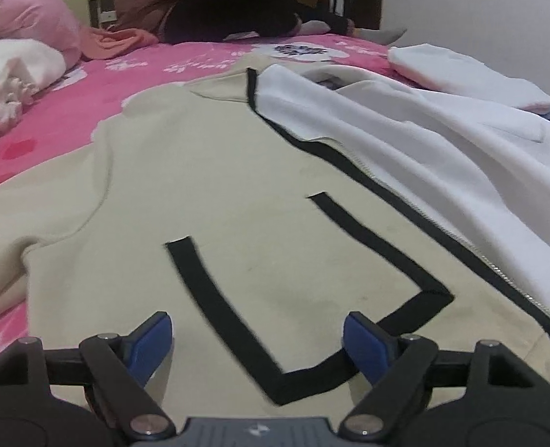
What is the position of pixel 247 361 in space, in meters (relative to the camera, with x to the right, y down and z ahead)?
(-0.012, 0.061, 0.152)

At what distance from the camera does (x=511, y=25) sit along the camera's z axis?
1.110m

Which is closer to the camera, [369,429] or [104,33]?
[369,429]

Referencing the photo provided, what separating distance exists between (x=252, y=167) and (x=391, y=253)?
0.136 metres

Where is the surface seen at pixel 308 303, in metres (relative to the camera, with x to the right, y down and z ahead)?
(0.017, 0.040, 0.181)

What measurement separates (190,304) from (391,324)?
10.2 centimetres

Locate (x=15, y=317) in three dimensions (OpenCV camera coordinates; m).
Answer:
(-0.147, 0.053, 0.163)

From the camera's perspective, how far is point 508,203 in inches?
9.37

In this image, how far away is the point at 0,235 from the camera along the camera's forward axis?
21.5cm

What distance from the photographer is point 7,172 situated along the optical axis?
1.016 feet

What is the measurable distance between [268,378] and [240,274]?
0.218 feet

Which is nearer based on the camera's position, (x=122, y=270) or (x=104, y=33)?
(x=122, y=270)

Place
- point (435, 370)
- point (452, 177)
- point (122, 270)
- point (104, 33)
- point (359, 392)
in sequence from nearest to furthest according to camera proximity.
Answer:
point (435, 370) < point (359, 392) < point (122, 270) < point (452, 177) < point (104, 33)

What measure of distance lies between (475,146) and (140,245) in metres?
0.261

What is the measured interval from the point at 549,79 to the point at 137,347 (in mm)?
1579

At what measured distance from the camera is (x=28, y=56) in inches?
18.46

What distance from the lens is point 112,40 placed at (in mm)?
792

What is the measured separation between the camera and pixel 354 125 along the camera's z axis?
342 millimetres

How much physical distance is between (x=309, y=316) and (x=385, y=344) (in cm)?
6.9

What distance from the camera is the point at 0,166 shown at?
322mm

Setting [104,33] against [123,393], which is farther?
[104,33]

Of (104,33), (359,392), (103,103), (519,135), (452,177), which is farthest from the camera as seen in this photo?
(104,33)

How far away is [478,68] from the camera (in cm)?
58.6
